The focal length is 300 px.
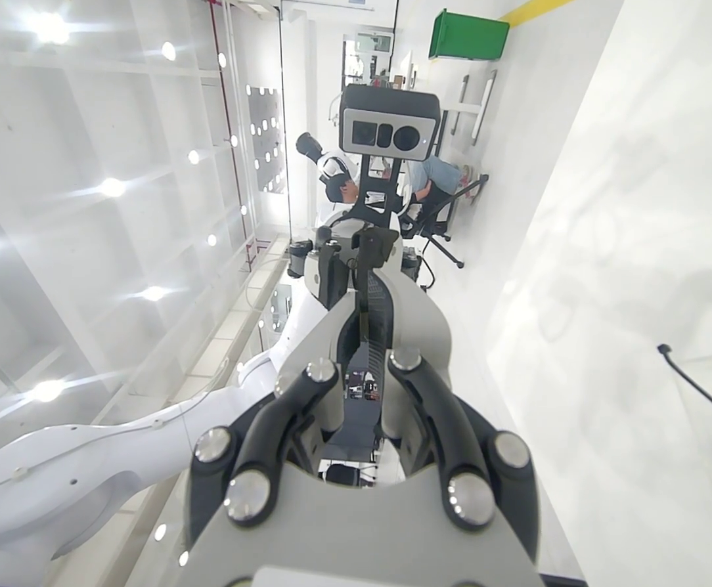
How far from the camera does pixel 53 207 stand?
349.6 cm

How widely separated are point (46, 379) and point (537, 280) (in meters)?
5.49

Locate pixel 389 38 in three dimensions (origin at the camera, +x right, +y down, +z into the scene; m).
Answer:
(0.675, -5.037, 5.659)

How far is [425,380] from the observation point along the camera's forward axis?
80mm

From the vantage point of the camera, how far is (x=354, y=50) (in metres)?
5.82

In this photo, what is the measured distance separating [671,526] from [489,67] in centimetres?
280.6

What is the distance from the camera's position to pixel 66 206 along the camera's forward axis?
3606mm

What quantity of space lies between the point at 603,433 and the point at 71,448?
1.842 feet

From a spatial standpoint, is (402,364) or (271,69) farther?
(271,69)

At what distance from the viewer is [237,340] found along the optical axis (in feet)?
20.00

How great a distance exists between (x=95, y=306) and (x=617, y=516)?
209.93 inches

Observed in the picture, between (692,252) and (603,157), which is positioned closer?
(692,252)

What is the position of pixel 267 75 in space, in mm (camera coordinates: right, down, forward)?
(-1843, -4535, 6036)

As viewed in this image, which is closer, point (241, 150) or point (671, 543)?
point (671, 543)

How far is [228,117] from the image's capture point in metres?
6.02

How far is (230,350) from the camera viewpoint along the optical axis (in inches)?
233.68

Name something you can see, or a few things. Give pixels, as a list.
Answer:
- zip tie (366, 307)

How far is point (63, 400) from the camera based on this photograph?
401.0 cm
